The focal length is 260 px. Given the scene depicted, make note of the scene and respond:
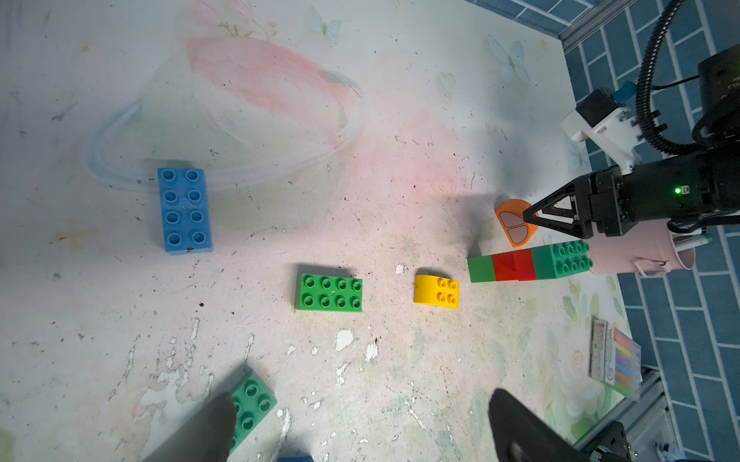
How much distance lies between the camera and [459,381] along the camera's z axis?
32.6 cm

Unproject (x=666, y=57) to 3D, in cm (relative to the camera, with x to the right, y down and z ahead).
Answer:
(59.9, -35.1, 51.4)

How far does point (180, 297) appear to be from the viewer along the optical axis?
0.701ft

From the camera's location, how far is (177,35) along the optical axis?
0.788ft

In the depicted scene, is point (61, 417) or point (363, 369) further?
point (363, 369)

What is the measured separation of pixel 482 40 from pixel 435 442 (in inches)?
22.86

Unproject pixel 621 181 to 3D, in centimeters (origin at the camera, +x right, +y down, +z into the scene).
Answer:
(27.8, -6.6, 27.8)

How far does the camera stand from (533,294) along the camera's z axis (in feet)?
1.355

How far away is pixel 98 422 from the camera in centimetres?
18.3

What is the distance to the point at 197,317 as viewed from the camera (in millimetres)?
217

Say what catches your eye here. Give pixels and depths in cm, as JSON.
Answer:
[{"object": "green brick", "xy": [256, 400], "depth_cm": 21.0}]

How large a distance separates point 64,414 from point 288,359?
15.0cm

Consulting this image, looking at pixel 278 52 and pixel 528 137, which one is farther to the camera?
pixel 528 137

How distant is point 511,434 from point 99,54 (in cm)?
35.5

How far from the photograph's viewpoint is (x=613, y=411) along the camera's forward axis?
1.536 feet

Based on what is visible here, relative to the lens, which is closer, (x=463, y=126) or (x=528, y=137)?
(x=463, y=126)

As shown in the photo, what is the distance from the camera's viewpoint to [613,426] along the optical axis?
1.457ft

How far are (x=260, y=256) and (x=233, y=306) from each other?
0.047 meters
